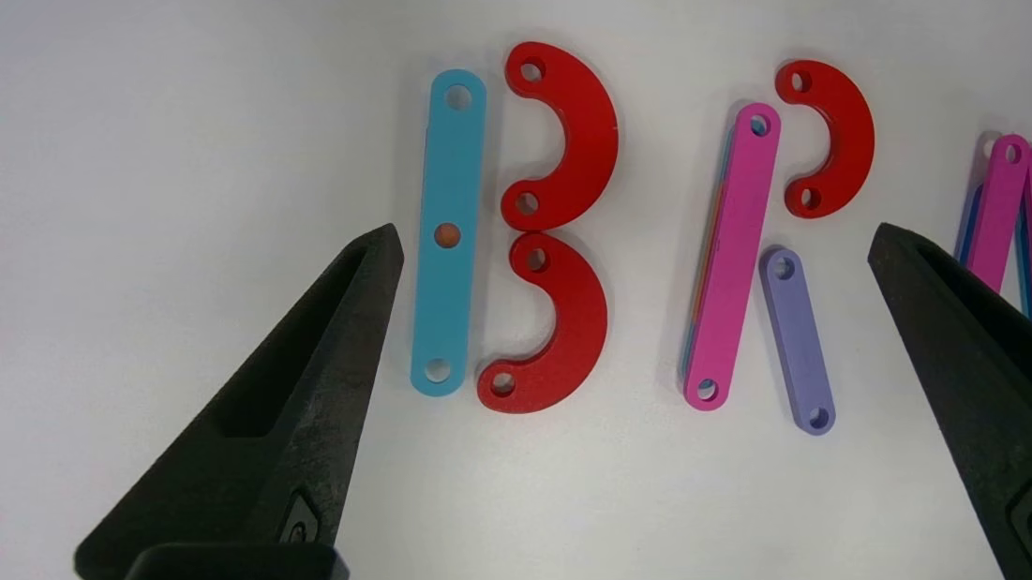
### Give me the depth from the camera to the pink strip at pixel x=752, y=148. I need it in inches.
9.9

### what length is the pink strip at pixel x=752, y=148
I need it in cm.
13.1

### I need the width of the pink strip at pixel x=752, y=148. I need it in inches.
0.8

